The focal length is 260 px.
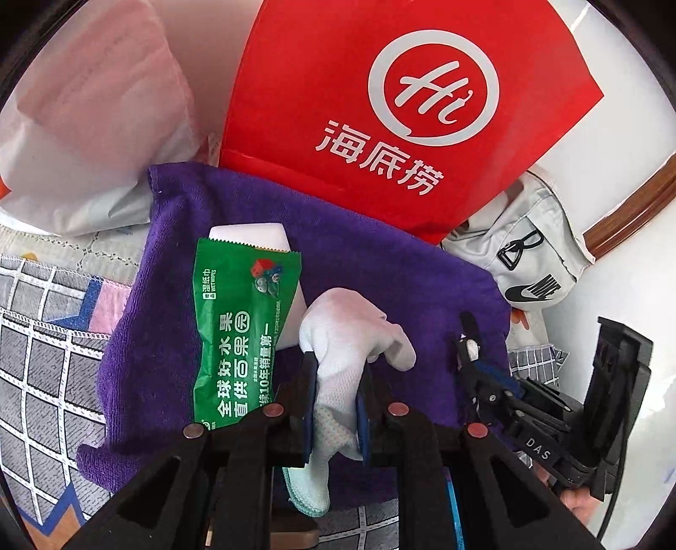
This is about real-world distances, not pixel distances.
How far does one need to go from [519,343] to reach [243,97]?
1.484 ft

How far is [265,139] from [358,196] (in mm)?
85

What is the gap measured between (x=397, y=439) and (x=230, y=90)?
8.29 inches

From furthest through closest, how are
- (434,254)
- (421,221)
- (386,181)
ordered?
(434,254), (421,221), (386,181)

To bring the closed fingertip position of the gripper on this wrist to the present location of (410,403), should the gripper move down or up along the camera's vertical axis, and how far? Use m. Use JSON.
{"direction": "down", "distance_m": 0.055}

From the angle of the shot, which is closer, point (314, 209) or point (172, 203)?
point (172, 203)

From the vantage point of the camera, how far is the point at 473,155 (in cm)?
15.2

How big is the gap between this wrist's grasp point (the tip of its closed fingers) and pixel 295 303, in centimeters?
4.2

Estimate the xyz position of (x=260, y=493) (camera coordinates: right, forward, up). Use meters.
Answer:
(-0.016, 0.044, -0.045)

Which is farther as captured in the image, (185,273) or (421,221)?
(421,221)

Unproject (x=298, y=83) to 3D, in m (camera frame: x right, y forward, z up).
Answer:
(-0.021, 0.114, 0.122)

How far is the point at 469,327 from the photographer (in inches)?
10.35

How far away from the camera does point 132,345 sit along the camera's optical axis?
10.0 cm

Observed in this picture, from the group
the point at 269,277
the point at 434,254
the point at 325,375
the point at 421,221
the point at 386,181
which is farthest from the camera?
the point at 434,254

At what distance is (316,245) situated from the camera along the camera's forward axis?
20.5 cm

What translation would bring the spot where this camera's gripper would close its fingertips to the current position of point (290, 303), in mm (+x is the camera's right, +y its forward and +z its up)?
(-23, 7, 30)

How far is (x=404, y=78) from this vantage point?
0.106 m

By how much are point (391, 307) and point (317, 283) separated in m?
0.072

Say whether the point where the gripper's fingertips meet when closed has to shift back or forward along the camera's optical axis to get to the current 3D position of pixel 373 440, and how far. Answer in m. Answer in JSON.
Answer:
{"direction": "back", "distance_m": 0.062}

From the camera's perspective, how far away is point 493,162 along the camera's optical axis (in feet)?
0.504

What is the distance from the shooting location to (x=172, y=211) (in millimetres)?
135

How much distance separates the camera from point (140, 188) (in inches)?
4.85

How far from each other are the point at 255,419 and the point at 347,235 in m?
0.169

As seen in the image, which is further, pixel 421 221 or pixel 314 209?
pixel 421 221

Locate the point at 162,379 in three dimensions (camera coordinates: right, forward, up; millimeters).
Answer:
(-90, 109, -45)

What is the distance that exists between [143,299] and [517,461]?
0.560 feet

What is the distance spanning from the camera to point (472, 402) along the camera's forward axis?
7.33 inches
